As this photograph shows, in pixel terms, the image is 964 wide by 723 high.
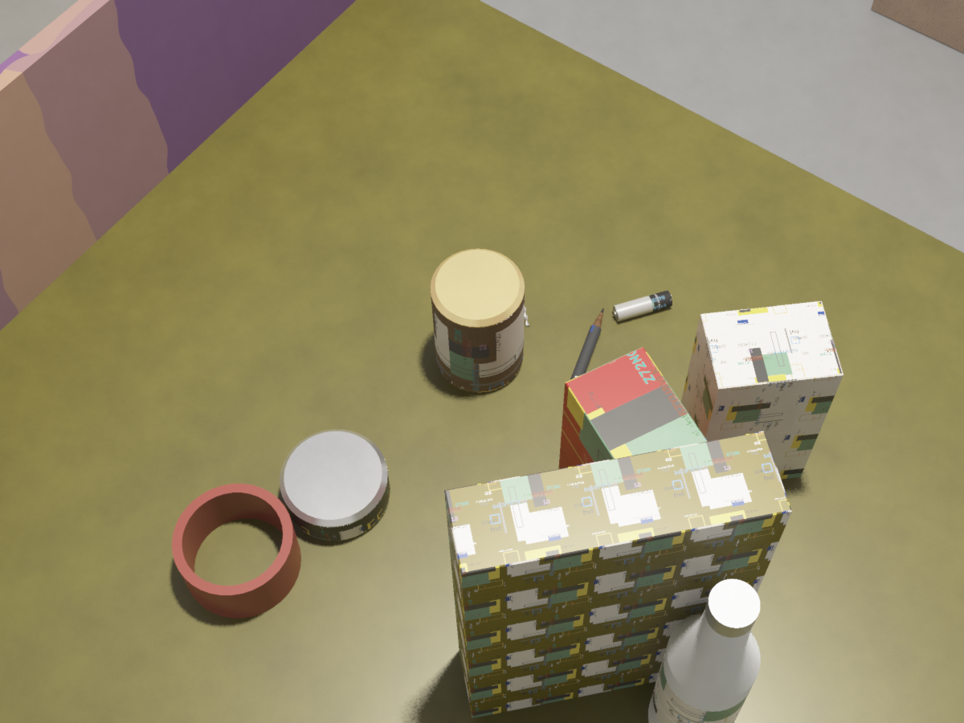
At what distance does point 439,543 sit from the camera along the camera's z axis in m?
1.067

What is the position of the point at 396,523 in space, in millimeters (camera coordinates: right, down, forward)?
(-68, 129, 1076)

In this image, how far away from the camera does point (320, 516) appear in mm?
1042

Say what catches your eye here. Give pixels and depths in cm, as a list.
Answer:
- can [478,319]: 104.3 cm

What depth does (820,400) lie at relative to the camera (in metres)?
0.980

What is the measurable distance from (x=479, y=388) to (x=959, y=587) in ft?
1.338

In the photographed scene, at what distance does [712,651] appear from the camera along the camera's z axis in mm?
827

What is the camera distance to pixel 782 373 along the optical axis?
0.952m

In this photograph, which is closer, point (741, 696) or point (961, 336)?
point (741, 696)

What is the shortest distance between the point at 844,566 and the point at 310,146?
2.015 ft

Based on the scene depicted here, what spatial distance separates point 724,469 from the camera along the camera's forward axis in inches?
30.93

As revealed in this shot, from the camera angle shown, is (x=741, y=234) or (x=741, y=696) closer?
(x=741, y=696)

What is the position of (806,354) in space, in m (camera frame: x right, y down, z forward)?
(0.230, -0.005, 0.959)

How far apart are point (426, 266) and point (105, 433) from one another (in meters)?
0.310

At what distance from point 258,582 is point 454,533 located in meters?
0.285

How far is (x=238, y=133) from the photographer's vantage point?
50.62 inches

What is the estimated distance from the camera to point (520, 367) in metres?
1.141

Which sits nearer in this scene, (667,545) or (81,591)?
(667,545)
